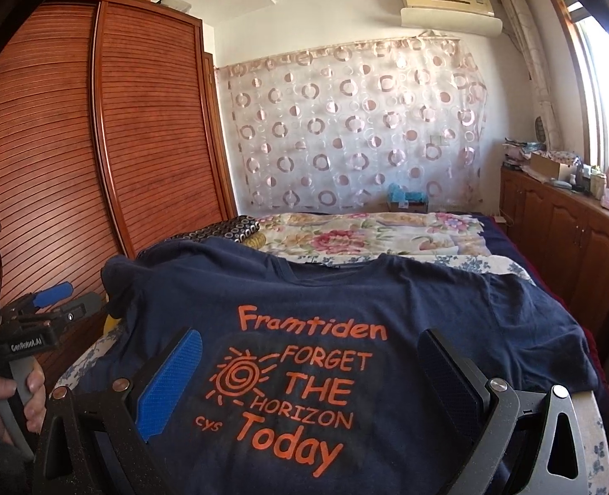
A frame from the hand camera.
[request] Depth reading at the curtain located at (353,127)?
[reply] The camera is 2.00m from the curtain located at (353,127).
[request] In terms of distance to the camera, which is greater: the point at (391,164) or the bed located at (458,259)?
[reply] The point at (391,164) is farther.
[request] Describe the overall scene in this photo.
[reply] A navy T-shirt with orange lettering and a sun drawing is spread out on a bed with floral bedding. Reddish-brown wooden slatted doors stand on the left, and a wooden cabinet with assorted items on top is on the right. A pale curtain with a circle pattern hangs at the back, and black gripper parts show in the foreground.
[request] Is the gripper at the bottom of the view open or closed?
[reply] It is open, with its two jaws spread wide apart.
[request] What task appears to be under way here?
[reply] Someone seems to be handling a garment laid out on a bed, perhaps to fold it.
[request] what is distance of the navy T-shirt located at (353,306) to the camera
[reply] The camera is 0.28m from the navy T-shirt located at (353,306).
